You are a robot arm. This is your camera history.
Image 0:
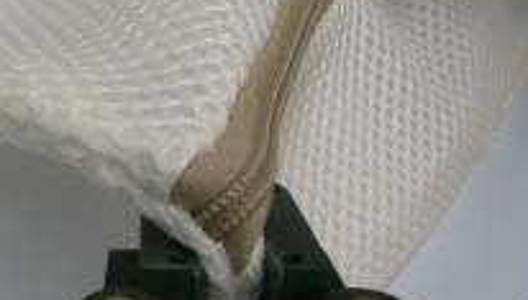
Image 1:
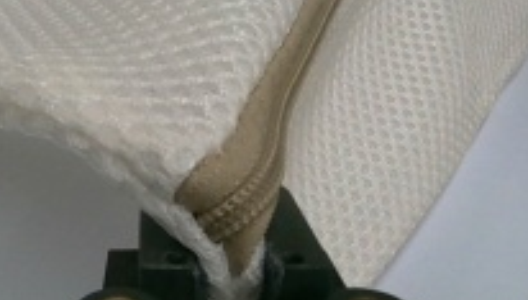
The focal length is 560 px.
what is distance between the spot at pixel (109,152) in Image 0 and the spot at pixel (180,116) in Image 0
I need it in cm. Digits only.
1.4

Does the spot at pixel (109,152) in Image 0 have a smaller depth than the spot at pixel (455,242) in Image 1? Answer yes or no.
yes

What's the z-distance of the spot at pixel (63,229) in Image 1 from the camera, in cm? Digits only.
14.7

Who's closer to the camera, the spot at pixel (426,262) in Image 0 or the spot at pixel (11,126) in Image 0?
spot at pixel (11,126) in Image 0

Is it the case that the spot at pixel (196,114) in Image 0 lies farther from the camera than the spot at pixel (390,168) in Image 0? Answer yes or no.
no

